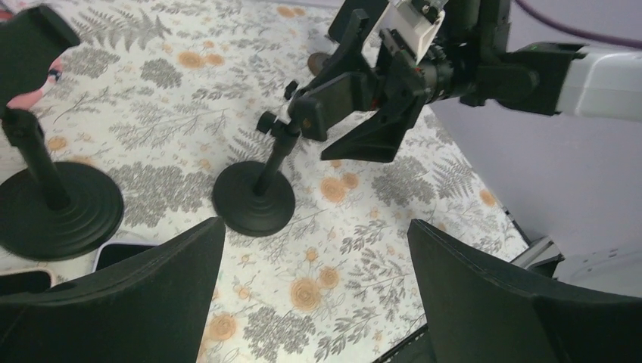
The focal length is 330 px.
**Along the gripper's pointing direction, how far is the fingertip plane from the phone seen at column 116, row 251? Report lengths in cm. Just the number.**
8.1

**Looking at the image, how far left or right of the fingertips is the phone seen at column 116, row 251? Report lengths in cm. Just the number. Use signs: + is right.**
-21.3

